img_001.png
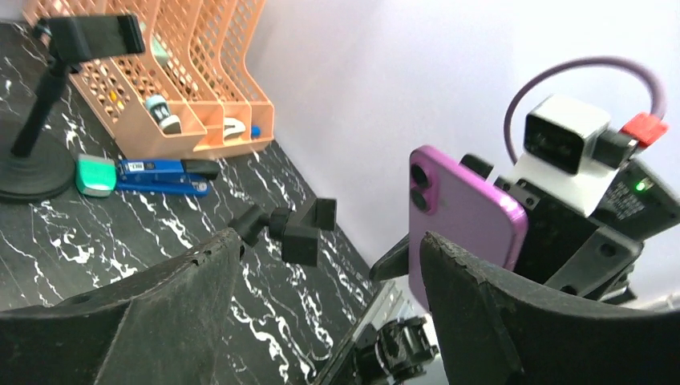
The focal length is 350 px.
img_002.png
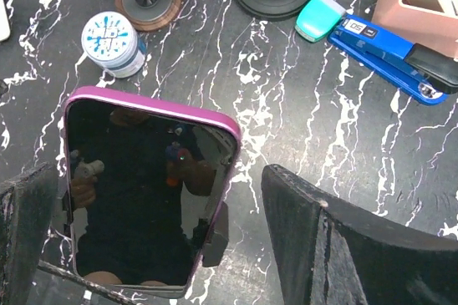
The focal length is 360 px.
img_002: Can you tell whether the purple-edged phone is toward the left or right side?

left

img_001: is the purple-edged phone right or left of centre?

right

